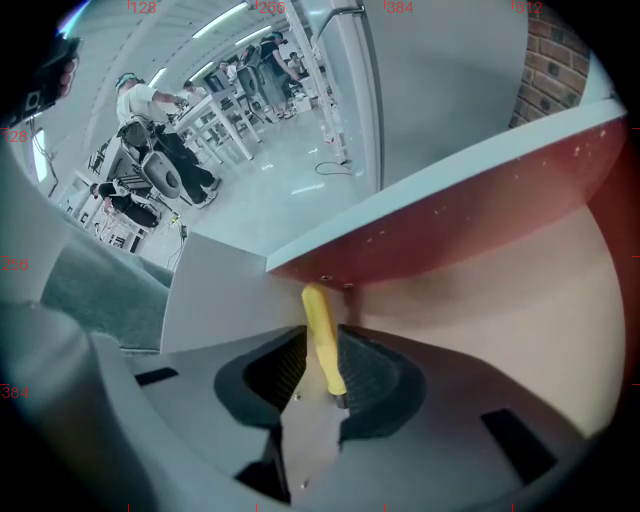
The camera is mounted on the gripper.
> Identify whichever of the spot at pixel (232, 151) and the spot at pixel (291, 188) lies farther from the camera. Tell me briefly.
Looks like the spot at pixel (232, 151).
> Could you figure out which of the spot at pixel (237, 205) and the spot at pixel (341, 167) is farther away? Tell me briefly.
The spot at pixel (237, 205) is the more distant one.
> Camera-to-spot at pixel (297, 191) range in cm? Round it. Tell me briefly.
Estimated at 89 cm.
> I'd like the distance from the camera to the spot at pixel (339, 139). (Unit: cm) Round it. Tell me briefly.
The camera is 74 cm from the spot at pixel (339, 139).
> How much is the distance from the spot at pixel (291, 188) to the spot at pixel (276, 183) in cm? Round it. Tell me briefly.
Around 17 cm.
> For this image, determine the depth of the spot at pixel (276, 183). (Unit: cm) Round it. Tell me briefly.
100 cm or so.
